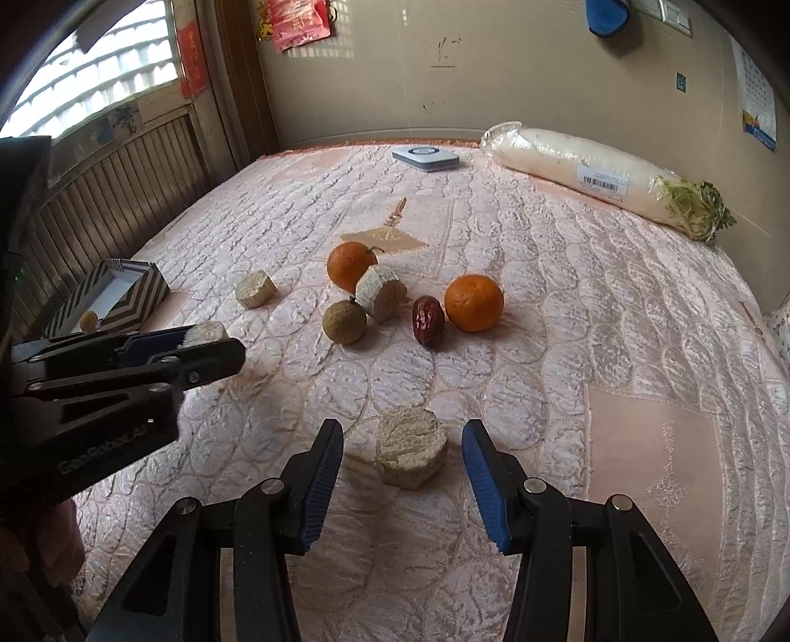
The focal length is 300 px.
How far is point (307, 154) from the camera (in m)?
0.465
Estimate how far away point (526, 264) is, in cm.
19.9
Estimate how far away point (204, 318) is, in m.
0.197
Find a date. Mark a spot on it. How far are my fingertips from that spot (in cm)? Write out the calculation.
Where the fingertips would meet: at (399, 434), depth: about 12.9 cm
Date: at (426, 310), depth: about 15.6 cm
Forward = object depth - fingertip depth = 15.6 - 12.9 = 2.7 cm
Right of the fingertips: about 1.4 cm
Down from the fingertips: about -5.7 cm
Distance = sqrt(forward^2 + right^2 + down^2) = sqrt(2.7^2 + 1.4^2 + (-5.7)^2) = 6.5 cm
